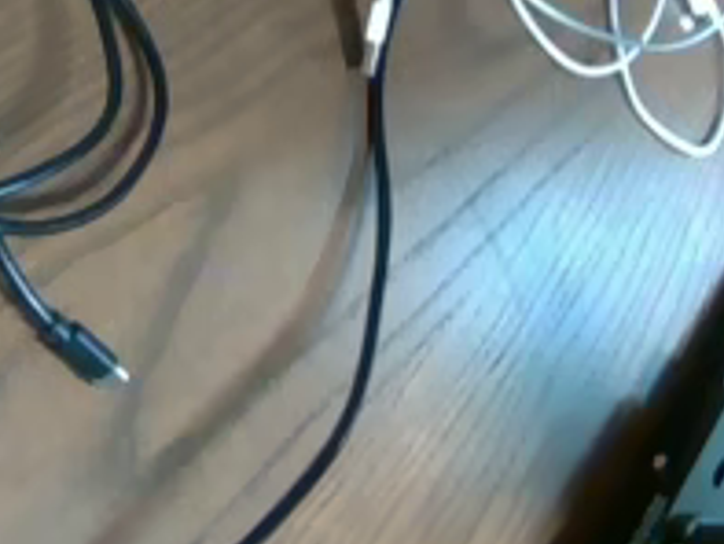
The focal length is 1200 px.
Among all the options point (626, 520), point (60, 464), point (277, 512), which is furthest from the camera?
point (626, 520)

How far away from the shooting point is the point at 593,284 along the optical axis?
0.529 meters

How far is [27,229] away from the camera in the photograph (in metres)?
0.314

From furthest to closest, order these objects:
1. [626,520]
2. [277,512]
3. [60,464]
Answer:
[626,520]
[277,512]
[60,464]

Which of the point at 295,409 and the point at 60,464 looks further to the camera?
the point at 295,409

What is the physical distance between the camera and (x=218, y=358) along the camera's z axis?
36.6 centimetres

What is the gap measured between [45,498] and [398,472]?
0.144 metres

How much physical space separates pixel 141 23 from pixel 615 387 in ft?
0.884

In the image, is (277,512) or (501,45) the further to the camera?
(501,45)

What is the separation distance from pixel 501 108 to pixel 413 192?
71mm

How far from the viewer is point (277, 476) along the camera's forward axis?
0.378 meters

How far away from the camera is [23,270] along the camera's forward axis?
1.035 feet

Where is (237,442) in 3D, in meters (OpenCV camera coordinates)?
(-0.038, 0.052, 0.367)

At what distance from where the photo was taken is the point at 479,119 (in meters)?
0.485

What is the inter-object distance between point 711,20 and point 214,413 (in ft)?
1.279

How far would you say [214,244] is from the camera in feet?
1.216

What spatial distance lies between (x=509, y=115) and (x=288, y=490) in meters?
0.194

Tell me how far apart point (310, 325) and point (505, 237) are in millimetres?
117

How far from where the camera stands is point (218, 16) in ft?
1.266

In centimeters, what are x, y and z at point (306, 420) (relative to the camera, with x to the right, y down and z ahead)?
(-1.9, 4.7, 39.0)

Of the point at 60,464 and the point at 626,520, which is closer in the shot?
the point at 60,464

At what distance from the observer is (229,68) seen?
386 mm

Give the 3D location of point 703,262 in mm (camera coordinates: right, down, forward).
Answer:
(150, -5, 600)
